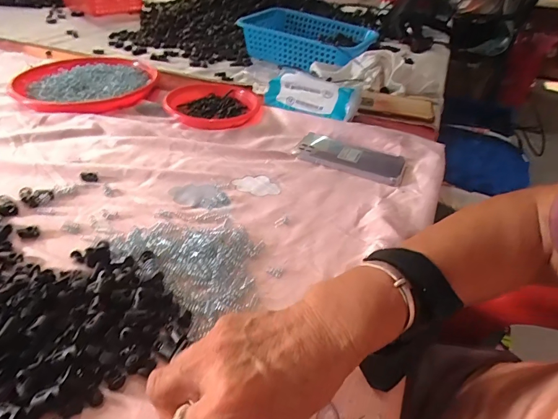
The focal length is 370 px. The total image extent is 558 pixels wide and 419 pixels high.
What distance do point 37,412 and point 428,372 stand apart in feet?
1.026

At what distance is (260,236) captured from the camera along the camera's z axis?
0.410m

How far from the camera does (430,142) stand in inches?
24.84

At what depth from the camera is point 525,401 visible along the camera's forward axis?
0.252m

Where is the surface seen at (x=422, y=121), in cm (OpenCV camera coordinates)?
(28.3, -17.3, 72.9)

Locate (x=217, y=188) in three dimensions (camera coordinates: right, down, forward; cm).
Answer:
(-8.1, -2.8, 48.3)

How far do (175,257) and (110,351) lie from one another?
10.9cm

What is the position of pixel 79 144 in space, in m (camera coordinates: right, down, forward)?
(-0.297, -0.097, 0.552)

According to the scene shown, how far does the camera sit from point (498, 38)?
195.1 cm

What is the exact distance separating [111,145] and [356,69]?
1.706 feet

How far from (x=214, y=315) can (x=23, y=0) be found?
1.491 m

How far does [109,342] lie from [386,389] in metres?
0.214

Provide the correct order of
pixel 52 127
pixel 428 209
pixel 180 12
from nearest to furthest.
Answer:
pixel 428 209 < pixel 52 127 < pixel 180 12

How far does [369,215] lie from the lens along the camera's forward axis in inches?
17.64

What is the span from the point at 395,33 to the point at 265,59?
25.03 inches

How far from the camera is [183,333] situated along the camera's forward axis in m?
0.306

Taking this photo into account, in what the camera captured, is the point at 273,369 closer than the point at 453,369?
Yes

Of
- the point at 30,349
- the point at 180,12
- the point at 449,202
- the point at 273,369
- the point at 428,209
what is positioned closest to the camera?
the point at 273,369

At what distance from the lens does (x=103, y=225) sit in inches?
16.31

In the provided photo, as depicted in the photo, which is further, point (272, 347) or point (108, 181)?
point (108, 181)

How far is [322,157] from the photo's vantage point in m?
0.551

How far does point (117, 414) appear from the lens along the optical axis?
0.259 metres

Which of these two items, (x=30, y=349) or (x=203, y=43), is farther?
(x=203, y=43)
